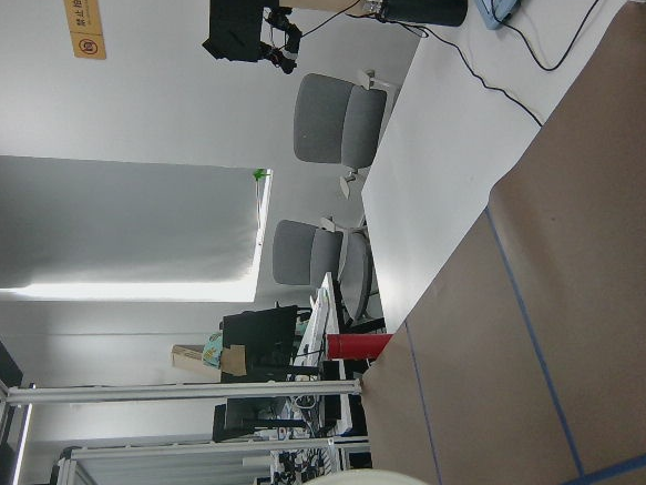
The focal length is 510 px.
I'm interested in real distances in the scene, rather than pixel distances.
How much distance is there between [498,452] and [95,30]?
259.5 centimetres

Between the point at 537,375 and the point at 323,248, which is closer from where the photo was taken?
the point at 537,375

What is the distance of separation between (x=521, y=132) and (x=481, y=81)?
0.630ft

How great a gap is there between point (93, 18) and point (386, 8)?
1.930 m

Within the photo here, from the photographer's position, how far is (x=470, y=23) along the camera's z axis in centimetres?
109.2

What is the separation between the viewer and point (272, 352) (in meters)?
2.286

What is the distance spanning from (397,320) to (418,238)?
270mm

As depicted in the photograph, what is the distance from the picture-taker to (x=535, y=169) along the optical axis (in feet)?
2.284

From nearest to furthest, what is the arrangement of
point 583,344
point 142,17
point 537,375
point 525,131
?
point 583,344
point 537,375
point 525,131
point 142,17

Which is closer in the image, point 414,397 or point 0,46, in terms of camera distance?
point 414,397

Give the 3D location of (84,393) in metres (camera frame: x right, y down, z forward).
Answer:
(-0.606, 0.383, 1.304)

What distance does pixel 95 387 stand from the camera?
131.9 cm

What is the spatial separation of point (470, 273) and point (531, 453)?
0.289 m

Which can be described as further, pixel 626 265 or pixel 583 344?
pixel 583 344

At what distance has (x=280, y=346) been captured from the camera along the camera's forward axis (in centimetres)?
229.0

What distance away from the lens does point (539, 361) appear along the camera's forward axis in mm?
683

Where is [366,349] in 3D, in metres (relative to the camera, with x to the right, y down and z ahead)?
(0.113, 0.278, 1.345)

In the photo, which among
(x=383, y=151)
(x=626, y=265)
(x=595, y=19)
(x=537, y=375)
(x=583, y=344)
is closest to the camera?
(x=626, y=265)

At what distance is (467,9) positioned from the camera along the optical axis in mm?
1103

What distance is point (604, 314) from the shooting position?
22.48 inches

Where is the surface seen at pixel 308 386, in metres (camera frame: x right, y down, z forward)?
(-0.039, 0.393, 1.403)

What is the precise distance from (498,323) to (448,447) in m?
0.292

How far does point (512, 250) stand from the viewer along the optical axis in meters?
0.746
